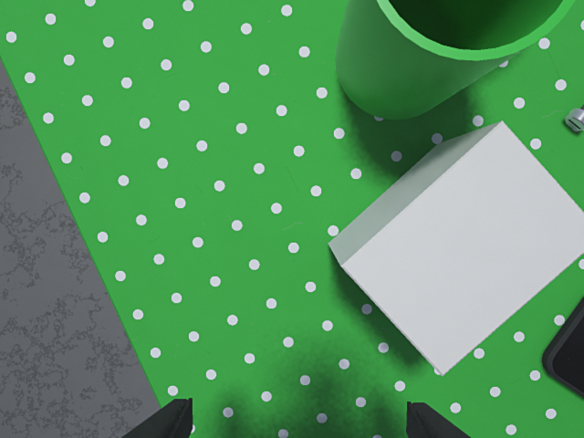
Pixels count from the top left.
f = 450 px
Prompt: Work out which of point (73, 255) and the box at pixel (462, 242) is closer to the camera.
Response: box at pixel (462, 242)

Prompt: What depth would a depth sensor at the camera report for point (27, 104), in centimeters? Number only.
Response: 24.3

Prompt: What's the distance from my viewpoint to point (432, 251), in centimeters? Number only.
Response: 16.6

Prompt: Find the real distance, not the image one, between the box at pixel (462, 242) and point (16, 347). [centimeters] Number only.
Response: 102.7

